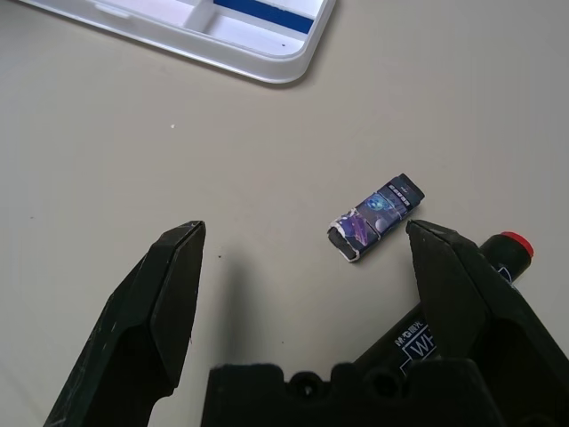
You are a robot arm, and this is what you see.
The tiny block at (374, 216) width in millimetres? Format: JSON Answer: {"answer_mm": 16}
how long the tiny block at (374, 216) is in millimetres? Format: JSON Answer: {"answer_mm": 45}
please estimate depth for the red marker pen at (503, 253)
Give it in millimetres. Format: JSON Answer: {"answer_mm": 144}
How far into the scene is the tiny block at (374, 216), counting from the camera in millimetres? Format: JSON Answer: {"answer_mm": 147}
